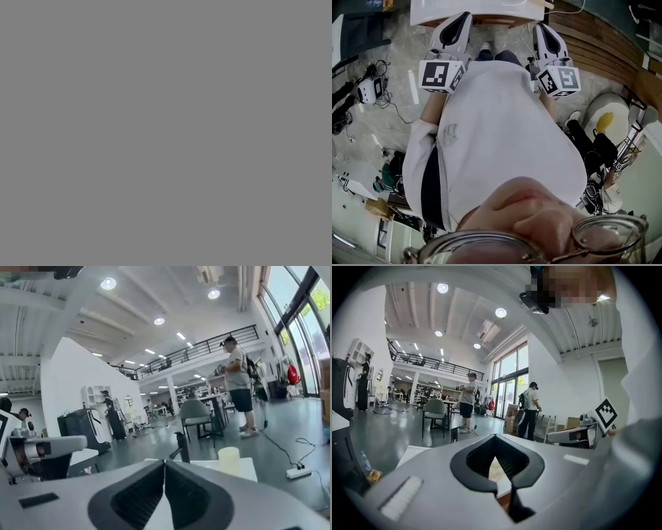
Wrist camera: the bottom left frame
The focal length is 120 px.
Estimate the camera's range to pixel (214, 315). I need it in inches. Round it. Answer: 221 inches or so.
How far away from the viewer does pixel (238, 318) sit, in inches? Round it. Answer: Around 200 inches.
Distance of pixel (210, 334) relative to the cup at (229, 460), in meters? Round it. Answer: Somewhere around 6.95 meters.
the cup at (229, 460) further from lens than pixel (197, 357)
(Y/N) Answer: N
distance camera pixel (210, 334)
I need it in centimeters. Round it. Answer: Roughly 586 centimeters from the viewpoint.
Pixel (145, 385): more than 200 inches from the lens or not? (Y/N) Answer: Y
